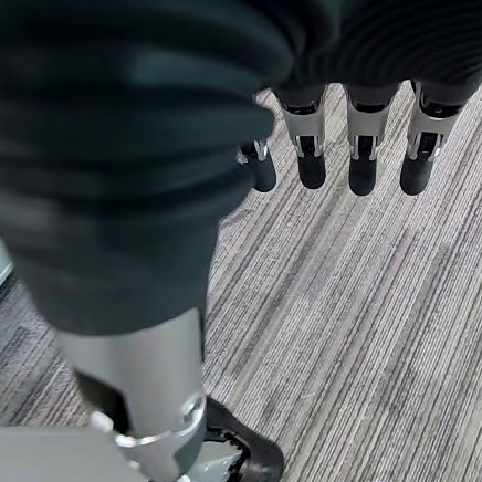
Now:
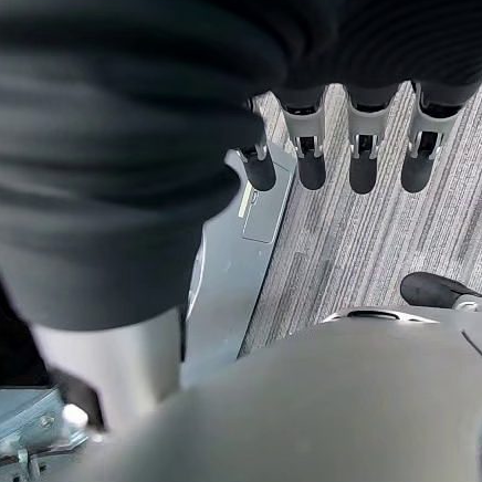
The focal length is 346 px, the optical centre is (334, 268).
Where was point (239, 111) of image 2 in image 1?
on the gripper
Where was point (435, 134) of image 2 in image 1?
on the gripper
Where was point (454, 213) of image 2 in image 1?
[238, 315]
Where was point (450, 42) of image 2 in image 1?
on the gripper
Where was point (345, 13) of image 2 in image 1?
on the gripper
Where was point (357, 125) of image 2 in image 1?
on the gripper
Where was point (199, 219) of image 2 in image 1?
on the gripper
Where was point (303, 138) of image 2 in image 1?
on the gripper
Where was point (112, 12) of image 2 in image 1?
on the gripper
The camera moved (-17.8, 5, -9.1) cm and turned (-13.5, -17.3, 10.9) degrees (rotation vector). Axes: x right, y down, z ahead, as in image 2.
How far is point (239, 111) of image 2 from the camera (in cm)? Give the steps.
In image 1: it moves with the camera, so can't triangulate
Estimated depth ≈ 6.4 cm
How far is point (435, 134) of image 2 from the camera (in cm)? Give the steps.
In image 1: it moves with the camera, so can't triangulate
Estimated depth ≈ 14.2 cm
